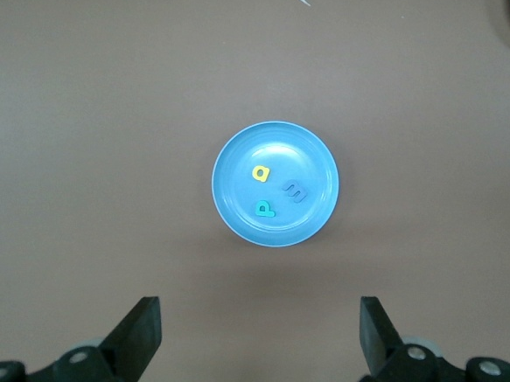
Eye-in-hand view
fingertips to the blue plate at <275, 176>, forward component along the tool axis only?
39.0 centimeters
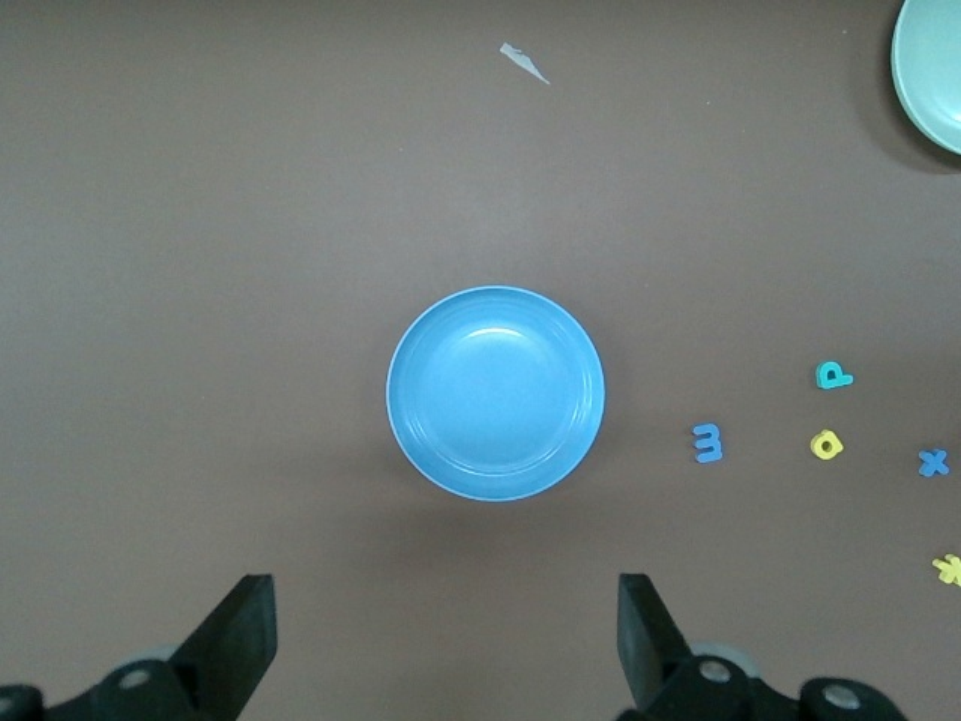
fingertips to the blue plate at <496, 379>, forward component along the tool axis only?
38.8 centimeters
